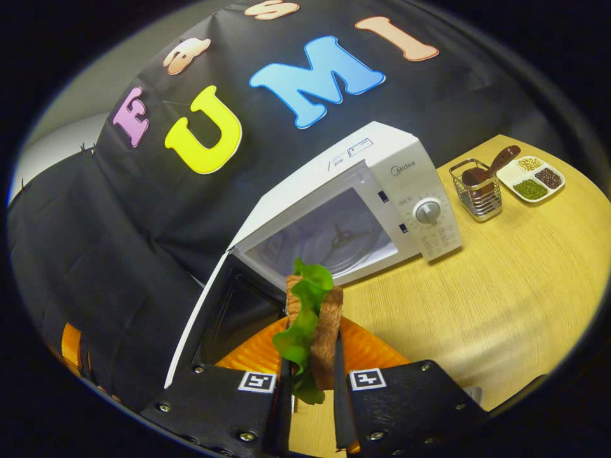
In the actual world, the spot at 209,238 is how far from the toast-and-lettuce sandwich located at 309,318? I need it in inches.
31.8 inches.

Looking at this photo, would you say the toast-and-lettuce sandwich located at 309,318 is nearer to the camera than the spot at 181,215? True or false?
True.

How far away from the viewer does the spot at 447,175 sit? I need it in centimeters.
45.2 centimeters.

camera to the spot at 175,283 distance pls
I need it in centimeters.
88.3 centimeters.

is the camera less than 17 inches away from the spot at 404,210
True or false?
True.

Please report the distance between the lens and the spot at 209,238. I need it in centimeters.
80.2 centimeters.

